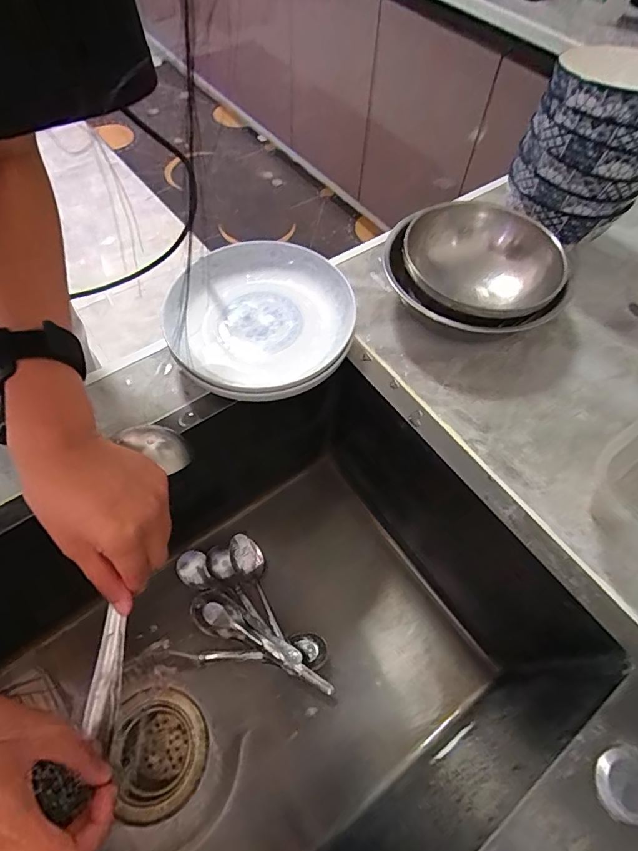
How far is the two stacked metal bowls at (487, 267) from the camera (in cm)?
47.1
